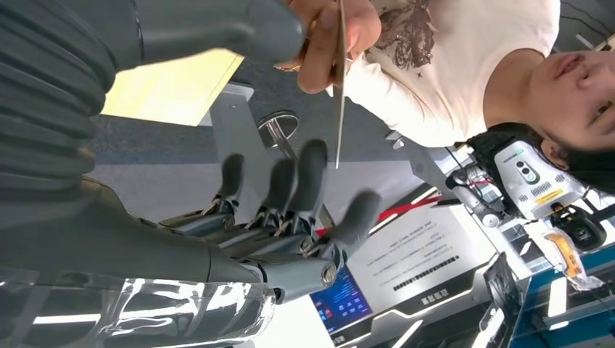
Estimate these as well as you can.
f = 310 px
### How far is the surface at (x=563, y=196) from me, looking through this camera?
The depth is 148.3 cm.

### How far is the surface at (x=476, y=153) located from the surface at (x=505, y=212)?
The distance is about 37.2 cm.

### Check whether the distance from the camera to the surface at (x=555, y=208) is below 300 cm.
yep

